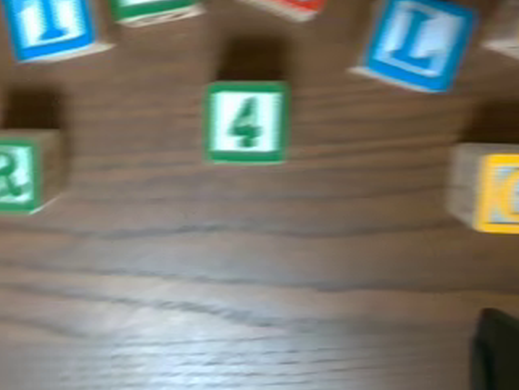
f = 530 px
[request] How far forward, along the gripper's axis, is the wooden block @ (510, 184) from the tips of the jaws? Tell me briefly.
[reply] Around 0.103 metres to go.
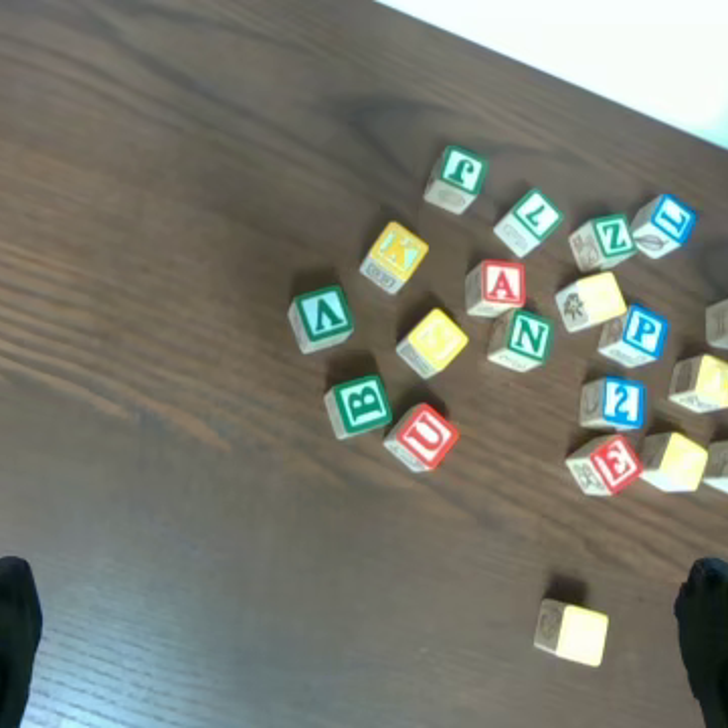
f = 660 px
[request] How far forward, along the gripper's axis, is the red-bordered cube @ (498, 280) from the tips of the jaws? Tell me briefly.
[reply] Around 0.342 metres to go.
